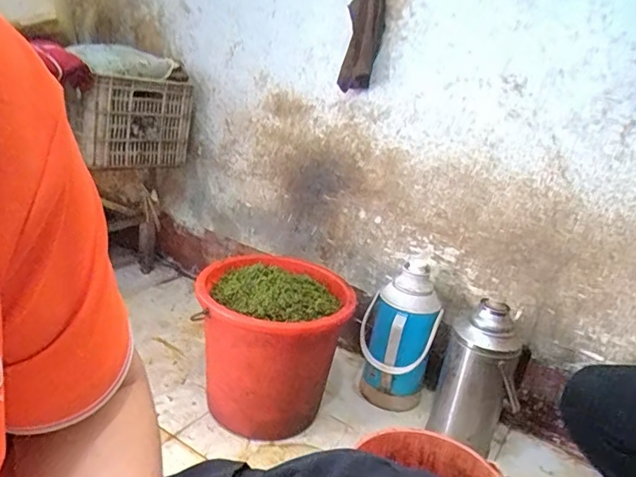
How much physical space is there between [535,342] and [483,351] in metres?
0.247

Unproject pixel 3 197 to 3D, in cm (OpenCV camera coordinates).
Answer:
(-12.8, -1.7, 20.9)

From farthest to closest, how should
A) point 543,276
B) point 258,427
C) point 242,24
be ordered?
point 242,24
point 543,276
point 258,427

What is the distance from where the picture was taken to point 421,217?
1.300 m

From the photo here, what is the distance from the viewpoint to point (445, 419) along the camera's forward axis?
1.209 metres

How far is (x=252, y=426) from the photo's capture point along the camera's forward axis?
1.078 metres

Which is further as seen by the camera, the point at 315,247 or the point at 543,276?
the point at 315,247

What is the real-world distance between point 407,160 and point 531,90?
0.312 m

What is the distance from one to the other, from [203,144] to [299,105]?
1.275 feet

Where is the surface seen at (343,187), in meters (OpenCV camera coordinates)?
(0.069, -0.135, 1.366)

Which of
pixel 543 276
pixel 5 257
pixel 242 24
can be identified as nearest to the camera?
pixel 5 257

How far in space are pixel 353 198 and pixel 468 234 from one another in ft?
1.021

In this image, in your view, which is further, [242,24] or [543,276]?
[242,24]

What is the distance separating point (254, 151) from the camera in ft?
4.882

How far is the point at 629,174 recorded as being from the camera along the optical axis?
1.140m

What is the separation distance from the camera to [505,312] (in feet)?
3.550

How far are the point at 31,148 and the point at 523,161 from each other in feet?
3.666

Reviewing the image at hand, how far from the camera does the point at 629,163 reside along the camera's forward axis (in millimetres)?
1159

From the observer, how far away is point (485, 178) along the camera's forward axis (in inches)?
46.96

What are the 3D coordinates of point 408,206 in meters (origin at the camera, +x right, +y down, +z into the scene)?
(0.230, -0.081, 1.307)

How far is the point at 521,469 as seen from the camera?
1.208 m

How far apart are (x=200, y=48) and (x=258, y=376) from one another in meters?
0.974
